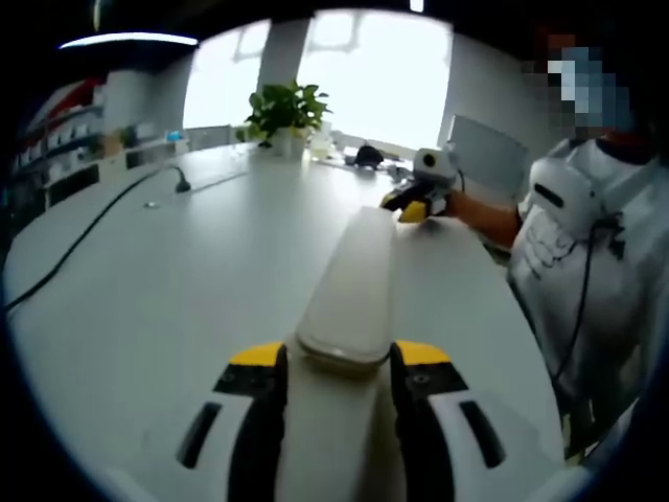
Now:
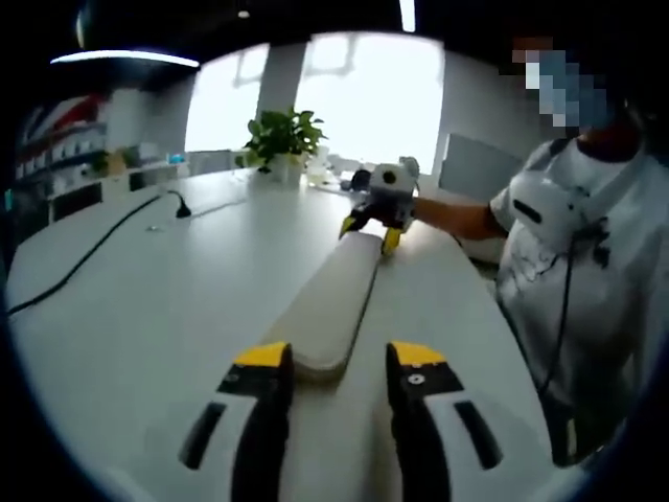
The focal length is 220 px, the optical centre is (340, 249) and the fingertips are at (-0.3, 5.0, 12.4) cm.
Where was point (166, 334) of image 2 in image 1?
[164, 322]
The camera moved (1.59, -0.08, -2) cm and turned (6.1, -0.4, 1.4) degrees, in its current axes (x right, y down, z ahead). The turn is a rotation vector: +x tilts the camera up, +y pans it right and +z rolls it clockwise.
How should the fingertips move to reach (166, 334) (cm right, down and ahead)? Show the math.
Same point in image 1: (164, 322)
Lens distortion: too large to triangulate
Depth by eye ≈ 13.3 cm
Right of the camera ≈ -15.0 cm
Down from the camera ≈ 7.3 cm
Offset = (right, down, depth) - fingertips = (-15.0, 7.3, 13.3) - (-0.3, 5.0, 12.4) = (-14.7, 2.3, 0.9) cm
Between the fingers? no
